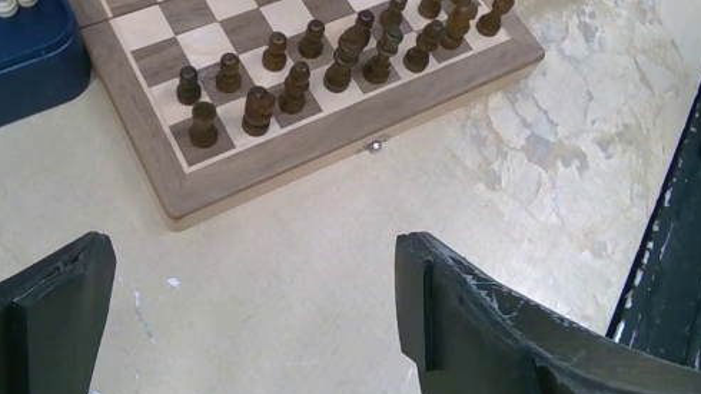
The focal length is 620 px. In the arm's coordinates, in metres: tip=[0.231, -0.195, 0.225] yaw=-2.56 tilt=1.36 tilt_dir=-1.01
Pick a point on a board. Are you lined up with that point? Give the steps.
Board: at (281, 146)
Where the gripper would land, going straight down: (235, 388)
Gap right in the image: about 0.019 m
Gap up in the image: about 0.135 m
Image right, in the arm's axes = (cos(yaw), sin(yaw)) = (cos(-2.56), sin(-2.56)) = (-0.836, -0.549)
Image up, in the arm's axes = (-sin(yaw), cos(yaw)) = (0.549, -0.836)
Move = gap right * image right + gap up * image up = 0.019 * (-0.836, -0.549) + 0.135 * (0.549, -0.836) = (0.058, -0.123) m
New position = tip + move = (0.231, -0.195) + (0.058, -0.123) = (0.289, -0.318) m
Length of the move = sqrt(0.058^2 + (-0.123)^2) = 0.136 m
Lined up (within 0.02 m)? 0.136 >= 0.02, so no
